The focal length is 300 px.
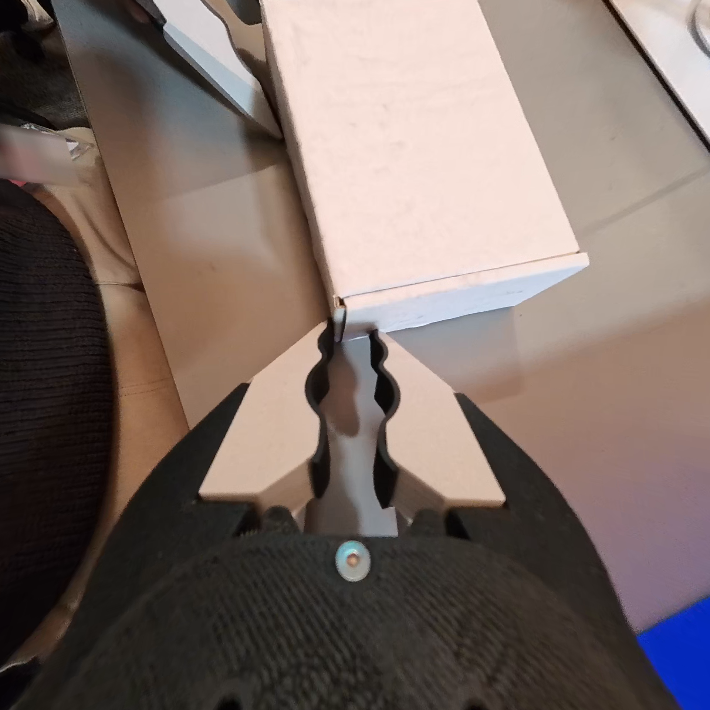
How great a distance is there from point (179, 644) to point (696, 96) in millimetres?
390

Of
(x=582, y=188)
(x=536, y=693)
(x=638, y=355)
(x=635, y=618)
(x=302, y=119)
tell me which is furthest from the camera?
(x=582, y=188)

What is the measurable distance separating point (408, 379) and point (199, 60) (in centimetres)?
18.6

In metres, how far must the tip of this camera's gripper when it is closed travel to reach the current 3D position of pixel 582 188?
0.18

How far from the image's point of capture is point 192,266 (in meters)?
0.17

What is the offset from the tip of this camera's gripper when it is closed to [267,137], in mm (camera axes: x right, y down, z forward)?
(-54, -120, 31)

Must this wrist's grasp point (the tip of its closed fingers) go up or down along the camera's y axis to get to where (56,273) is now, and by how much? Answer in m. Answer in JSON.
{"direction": "up", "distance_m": 0.040}

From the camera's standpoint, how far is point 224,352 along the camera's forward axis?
0.515 ft

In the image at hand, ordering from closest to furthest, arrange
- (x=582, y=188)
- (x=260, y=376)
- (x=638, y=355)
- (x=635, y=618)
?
(x=260, y=376) → (x=635, y=618) → (x=638, y=355) → (x=582, y=188)

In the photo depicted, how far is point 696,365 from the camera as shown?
0.578 feet

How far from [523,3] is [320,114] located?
235mm

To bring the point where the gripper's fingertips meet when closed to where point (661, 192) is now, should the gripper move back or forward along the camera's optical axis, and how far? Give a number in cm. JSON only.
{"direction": "forward", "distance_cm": 4.6}

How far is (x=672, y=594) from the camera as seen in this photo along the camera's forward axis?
0.15 meters

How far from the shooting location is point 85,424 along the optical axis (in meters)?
0.19

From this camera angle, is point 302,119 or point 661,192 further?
point 661,192

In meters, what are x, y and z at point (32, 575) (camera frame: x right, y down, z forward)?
(-0.176, 0.120, 0.163)

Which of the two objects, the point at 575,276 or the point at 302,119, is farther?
the point at 575,276

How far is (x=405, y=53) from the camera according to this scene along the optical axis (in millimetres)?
135

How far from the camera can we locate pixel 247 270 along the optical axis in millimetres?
167

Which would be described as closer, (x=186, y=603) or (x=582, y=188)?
(x=186, y=603)

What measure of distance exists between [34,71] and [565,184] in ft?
5.41

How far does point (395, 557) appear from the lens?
0.05 m

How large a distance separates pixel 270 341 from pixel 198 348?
3.7 cm

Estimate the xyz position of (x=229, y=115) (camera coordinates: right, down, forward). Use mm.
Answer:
(-78, -148, 185)

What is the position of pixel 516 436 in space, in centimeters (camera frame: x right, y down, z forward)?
(8.7, 4.4, 16.1)

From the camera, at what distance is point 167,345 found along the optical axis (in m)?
0.15

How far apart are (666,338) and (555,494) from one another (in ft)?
0.61
